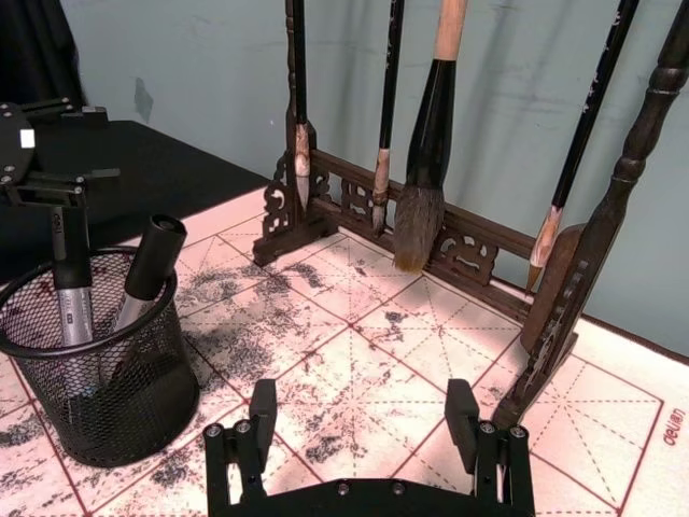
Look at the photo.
From where the camera is, is the spot at [618, 474] the more distant one compared to the spot at [162, 37]? True or false?
=> False.
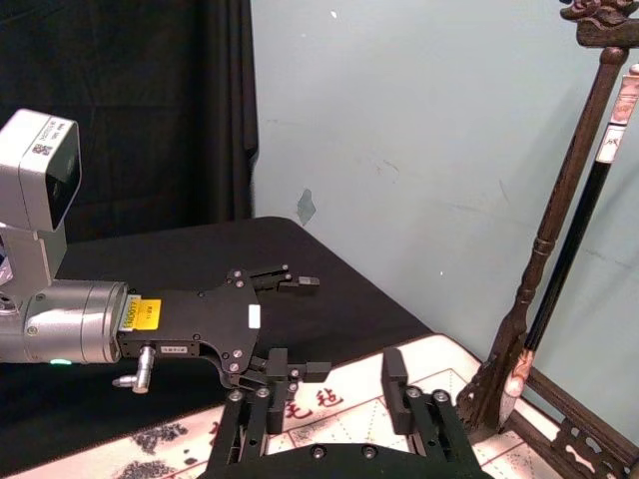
From where the camera is, is the spot at [302, 168] the more distant one compared to the spot at [600, 222]? True or false?
=> True.
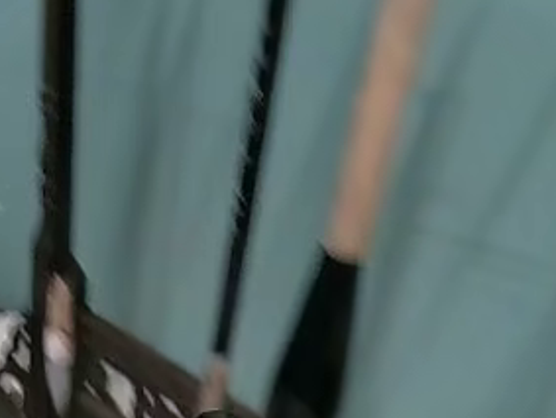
From where the camera is, is the spot at [395, 334] the more distant one compared to the spot at [32, 91]? True or false?
=> False.
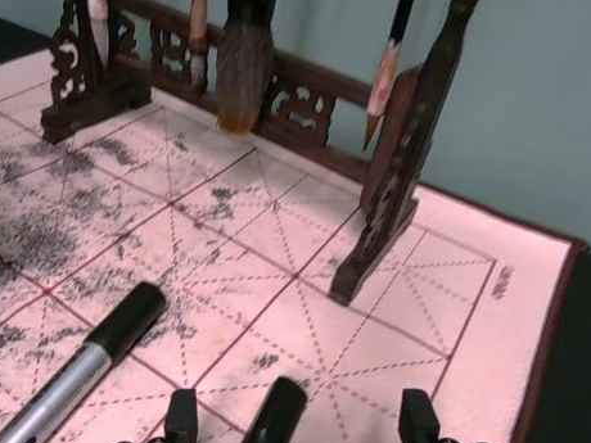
From where the camera is, is the spot at [91, 185] the more distant one compared to the spot at [108, 375]? True or false?
=> True.
